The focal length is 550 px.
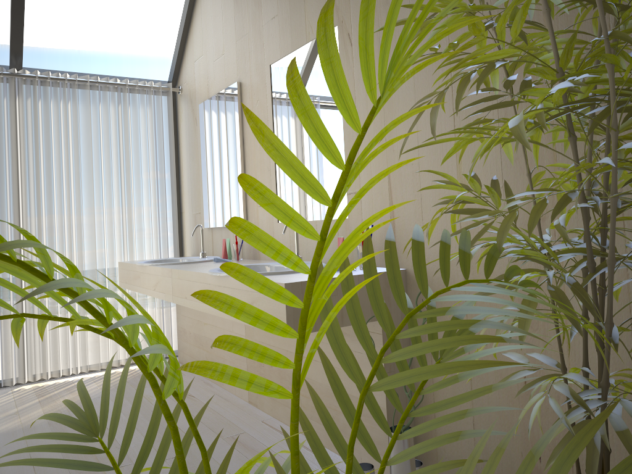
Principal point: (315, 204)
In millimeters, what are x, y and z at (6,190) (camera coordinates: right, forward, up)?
(-2012, 3551, 90)

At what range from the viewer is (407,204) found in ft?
6.81

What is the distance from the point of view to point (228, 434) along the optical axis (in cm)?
257

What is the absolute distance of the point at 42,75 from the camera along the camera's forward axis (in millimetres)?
3708

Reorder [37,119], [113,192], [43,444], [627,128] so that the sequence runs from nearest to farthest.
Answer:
[627,128] → [43,444] → [37,119] → [113,192]

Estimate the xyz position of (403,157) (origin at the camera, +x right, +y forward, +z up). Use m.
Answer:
(0.34, 2.08, 0.18)

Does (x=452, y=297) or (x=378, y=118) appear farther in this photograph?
(x=378, y=118)

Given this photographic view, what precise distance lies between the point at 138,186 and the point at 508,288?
3562mm

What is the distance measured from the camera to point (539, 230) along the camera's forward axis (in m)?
0.99

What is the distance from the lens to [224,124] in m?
3.47

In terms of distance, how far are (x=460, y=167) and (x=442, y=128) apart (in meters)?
0.16

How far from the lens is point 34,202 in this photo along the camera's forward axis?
3.68 metres

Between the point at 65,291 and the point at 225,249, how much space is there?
2.78 meters

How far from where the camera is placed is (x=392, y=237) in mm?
702

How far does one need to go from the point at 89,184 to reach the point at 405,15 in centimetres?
269

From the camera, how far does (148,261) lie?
11.5ft

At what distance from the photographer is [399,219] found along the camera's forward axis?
6.95 ft

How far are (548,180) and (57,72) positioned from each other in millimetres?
3573

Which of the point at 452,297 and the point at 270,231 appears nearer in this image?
the point at 452,297

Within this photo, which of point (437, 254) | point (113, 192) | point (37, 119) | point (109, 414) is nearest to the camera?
point (437, 254)

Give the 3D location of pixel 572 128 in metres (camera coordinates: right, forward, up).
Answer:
(0.41, 0.87, 0.12)

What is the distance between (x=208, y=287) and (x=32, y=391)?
190cm

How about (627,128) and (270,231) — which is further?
(270,231)
